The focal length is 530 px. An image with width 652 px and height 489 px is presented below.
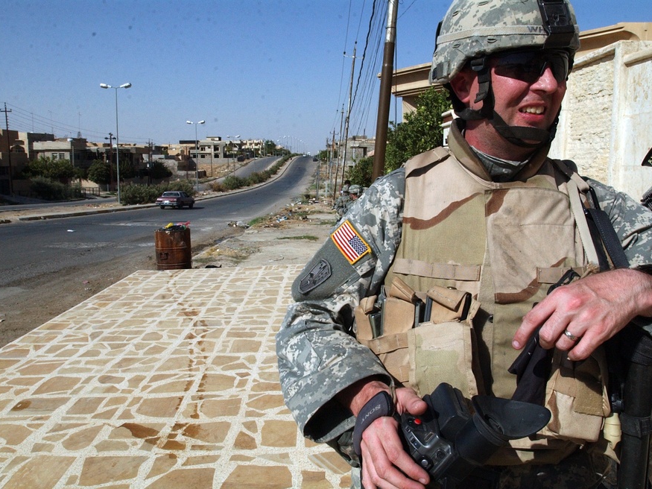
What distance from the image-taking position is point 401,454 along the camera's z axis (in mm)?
981

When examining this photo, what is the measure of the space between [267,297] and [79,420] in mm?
3584

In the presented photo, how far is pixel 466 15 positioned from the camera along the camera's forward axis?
1.41 meters

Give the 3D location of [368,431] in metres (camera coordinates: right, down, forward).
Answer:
(0.09, 0.38, 1.06)

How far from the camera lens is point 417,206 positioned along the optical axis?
1.37 meters

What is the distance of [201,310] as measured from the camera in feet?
21.4

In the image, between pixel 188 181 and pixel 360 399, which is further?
pixel 188 181

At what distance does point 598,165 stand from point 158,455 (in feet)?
17.3

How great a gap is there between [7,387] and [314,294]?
13.3ft

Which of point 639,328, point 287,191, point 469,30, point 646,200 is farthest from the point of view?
point 287,191

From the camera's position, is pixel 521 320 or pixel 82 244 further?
pixel 82 244

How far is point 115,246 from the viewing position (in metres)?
13.6

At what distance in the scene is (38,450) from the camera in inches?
132

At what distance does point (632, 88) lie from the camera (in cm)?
509

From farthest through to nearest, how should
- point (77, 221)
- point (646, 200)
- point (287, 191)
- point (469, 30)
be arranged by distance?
point (287, 191)
point (77, 221)
point (646, 200)
point (469, 30)

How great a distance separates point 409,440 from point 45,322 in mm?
6489

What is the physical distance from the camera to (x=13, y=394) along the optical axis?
4.18 m

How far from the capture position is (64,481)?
3016 millimetres

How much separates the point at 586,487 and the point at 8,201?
41067 mm

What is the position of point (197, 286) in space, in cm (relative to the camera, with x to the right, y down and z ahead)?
(-189, 62, 780)

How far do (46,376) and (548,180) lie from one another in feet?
15.0

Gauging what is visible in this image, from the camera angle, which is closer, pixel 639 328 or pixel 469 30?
pixel 639 328

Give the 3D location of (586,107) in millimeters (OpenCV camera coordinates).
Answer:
(2984, -1564, 5996)
